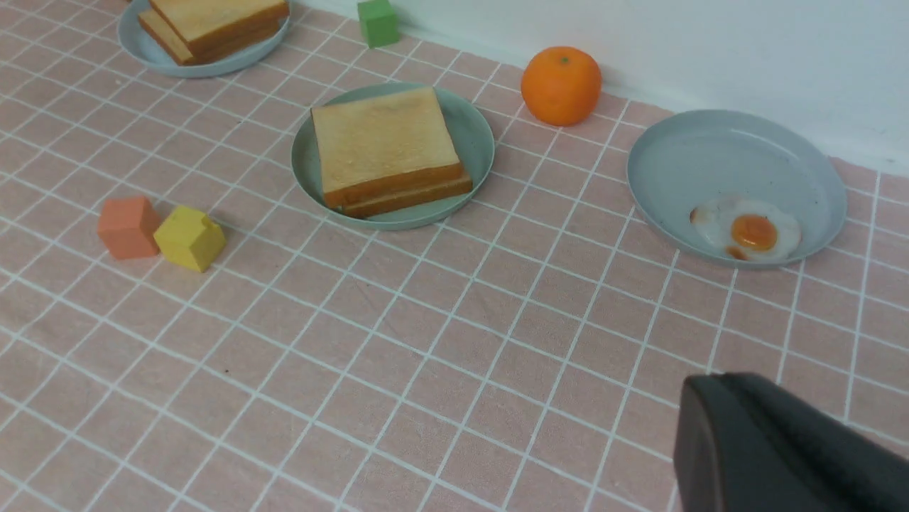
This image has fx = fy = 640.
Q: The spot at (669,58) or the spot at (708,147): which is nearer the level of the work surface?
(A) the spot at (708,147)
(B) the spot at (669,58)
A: A
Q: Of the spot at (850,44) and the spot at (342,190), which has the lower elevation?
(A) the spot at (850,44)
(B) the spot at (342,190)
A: B
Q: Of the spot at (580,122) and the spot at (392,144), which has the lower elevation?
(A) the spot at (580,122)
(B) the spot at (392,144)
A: A
